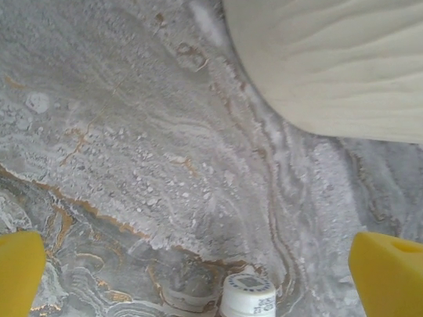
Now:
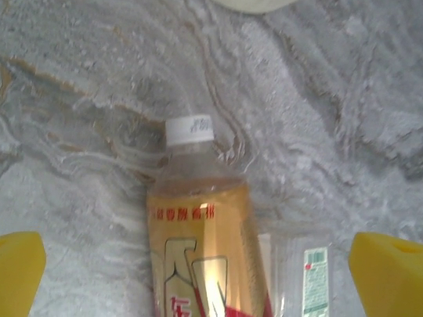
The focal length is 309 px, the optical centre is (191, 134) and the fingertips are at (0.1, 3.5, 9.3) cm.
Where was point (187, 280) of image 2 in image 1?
out of view
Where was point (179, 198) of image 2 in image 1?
out of view
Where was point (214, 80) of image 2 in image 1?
[276, 211]
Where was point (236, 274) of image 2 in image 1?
out of view
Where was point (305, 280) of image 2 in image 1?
out of view
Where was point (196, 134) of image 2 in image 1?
[259, 316]
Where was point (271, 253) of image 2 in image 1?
out of view
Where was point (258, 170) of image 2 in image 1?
[304, 308]
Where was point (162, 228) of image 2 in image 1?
out of view
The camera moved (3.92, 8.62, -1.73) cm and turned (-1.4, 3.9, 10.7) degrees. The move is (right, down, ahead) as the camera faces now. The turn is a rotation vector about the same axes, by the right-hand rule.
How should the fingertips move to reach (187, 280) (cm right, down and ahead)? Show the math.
Match in image 1: out of view, so can't triangulate
Depth by eye ≈ 16.8 cm
Right of the camera = (x − centre x) × depth / focal length = (187 − 191) × 16.8 / 309 = -0.2 cm
Down from the camera = (y − centre y) × depth / focal length = (280 − 134) × 16.8 / 309 = 7.9 cm
From the fingertips = (right, down, depth) − fingertips = (-0.2, 7.9, 16.8) − (0.1, 3.5, 9.3) = (-0.3, 4.4, 7.5) cm
Between the fingers? no
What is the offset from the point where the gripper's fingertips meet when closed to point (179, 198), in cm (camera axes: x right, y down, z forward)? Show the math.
Match in image 1: out of view, so can't triangulate
Depth by eye ≈ 17.1 cm
Right of the camera = (x − centre x) × depth / focal length = (179 − 191) × 17.1 / 309 = -0.7 cm
Down from the camera = (y − centre y) × depth / focal length = (198 − 134) × 17.1 / 309 = 3.5 cm
From the fingertips = (right, down, depth) − fingertips = (-0.7, 3.5, 17.1) − (0.1, 3.5, 9.3) = (-0.8, 0.0, 7.8) cm
Between the fingers? no
